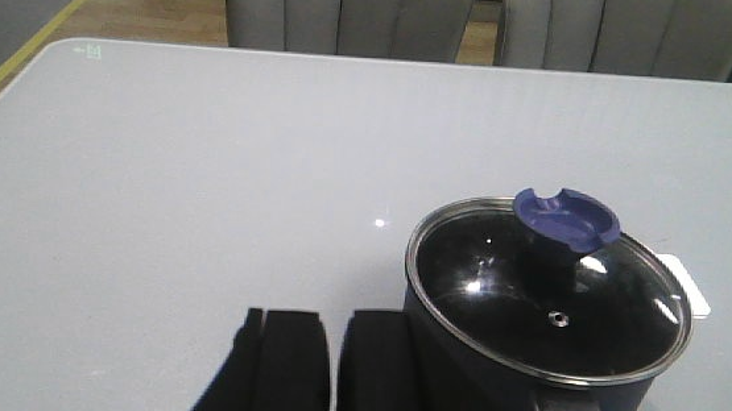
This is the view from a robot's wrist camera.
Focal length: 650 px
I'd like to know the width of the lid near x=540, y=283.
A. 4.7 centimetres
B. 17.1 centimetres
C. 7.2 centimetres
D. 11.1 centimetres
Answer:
D. 11.1 centimetres
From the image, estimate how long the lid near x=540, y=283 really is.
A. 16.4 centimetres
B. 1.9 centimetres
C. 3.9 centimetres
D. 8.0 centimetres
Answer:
A. 16.4 centimetres
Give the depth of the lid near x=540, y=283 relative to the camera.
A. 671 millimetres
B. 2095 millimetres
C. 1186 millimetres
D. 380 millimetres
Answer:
D. 380 millimetres
